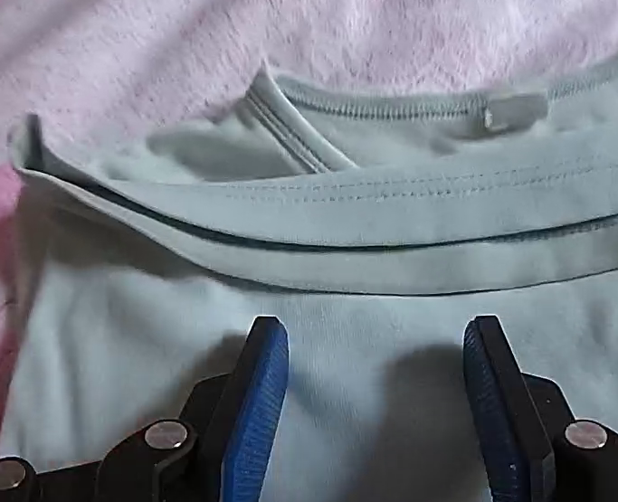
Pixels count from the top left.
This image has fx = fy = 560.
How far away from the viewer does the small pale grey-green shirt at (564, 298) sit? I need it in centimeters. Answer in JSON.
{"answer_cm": 12.6}
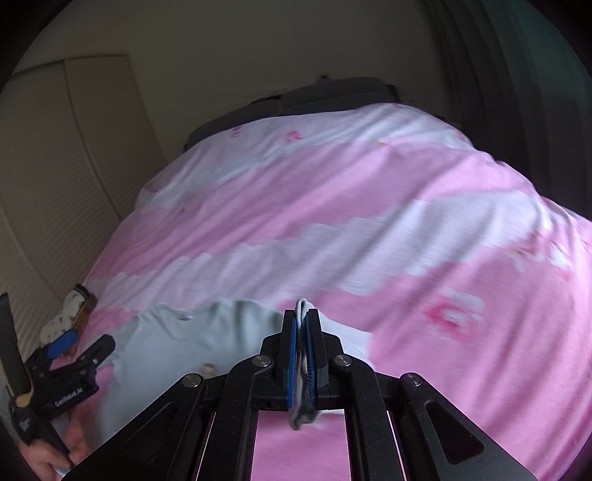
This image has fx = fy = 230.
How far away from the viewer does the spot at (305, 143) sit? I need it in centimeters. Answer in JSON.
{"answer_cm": 53.9}
